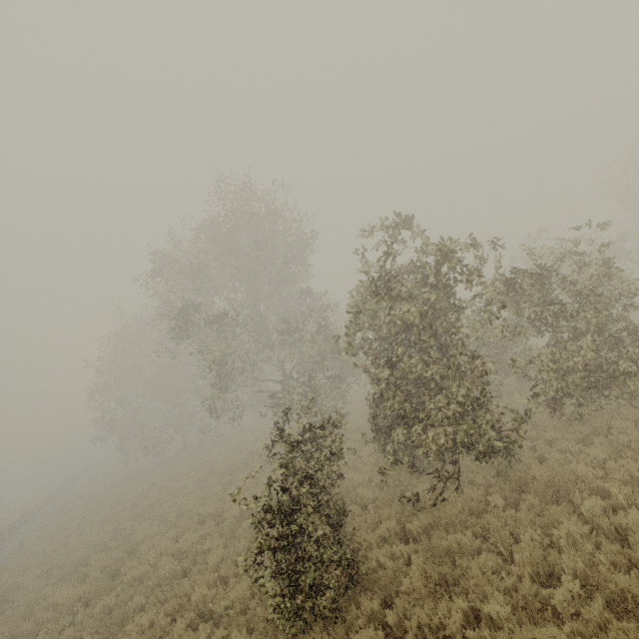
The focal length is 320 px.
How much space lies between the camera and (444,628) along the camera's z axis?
17.4ft

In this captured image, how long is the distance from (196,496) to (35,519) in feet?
78.8

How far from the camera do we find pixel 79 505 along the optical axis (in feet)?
93.2

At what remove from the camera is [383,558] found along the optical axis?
714 centimetres

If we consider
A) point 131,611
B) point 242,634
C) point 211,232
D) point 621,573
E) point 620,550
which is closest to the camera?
point 621,573

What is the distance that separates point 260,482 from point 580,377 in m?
13.5

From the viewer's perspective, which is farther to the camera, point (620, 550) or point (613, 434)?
point (613, 434)

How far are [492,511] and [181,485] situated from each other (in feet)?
64.8

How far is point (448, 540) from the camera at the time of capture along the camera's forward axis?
21.1 feet

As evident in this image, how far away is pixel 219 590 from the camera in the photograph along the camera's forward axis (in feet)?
26.4

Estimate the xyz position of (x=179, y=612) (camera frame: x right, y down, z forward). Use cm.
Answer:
(-361, 753, 821)

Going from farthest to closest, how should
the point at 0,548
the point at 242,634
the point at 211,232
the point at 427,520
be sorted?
1. the point at 0,548
2. the point at 211,232
3. the point at 427,520
4. the point at 242,634

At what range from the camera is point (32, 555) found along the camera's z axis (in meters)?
18.4

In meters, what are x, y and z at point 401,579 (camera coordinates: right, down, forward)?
(1.59, 5.02, 6.17)

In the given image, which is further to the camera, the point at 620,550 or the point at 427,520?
the point at 427,520

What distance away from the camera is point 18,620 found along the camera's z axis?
10.5 metres

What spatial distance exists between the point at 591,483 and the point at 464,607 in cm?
419

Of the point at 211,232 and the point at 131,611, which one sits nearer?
the point at 131,611

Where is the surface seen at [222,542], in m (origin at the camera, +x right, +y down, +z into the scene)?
(-3.22, 7.38, 10.57)

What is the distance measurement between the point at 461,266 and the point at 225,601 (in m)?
9.52

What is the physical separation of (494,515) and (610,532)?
2072 millimetres

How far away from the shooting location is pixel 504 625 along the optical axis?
4688 mm

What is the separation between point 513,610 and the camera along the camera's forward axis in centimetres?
520
